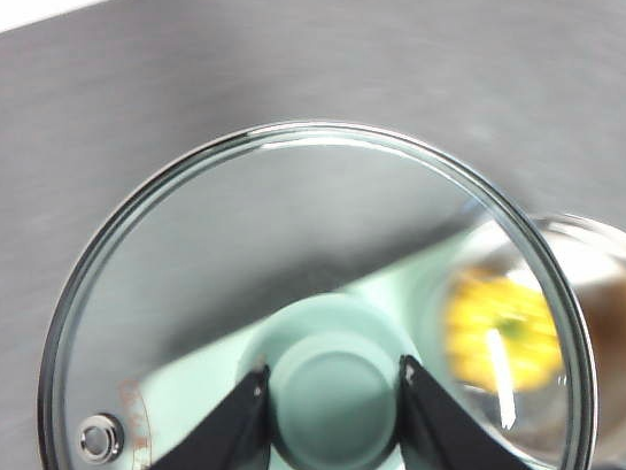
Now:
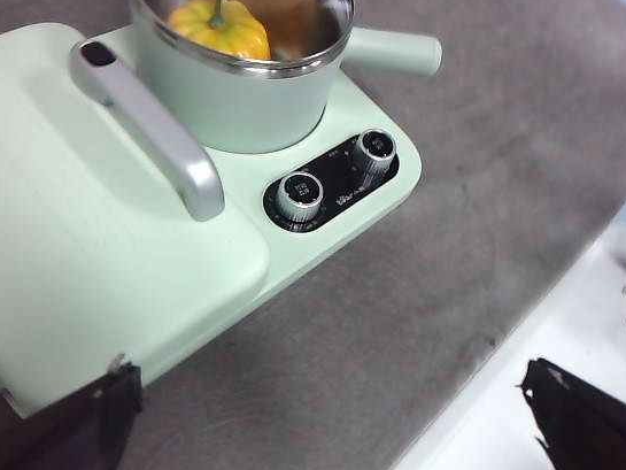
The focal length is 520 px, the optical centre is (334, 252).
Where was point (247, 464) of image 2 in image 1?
out of view
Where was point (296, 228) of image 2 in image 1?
out of view
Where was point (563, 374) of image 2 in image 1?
on the gripper
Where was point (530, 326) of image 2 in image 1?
out of view
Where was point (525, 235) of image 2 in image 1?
out of view
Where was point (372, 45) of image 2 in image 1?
out of view
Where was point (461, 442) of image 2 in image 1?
out of view
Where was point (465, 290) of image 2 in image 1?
out of view
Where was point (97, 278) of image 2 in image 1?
out of view
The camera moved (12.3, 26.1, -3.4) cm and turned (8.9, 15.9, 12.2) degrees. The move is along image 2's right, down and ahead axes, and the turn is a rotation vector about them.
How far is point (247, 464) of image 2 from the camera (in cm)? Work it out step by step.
In image 1: out of view, so can't triangulate
Depth by eye ≈ 35.5 cm
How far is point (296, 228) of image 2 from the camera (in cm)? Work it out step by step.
In image 1: out of view, so can't triangulate
Depth by eye ≈ 38.2 cm
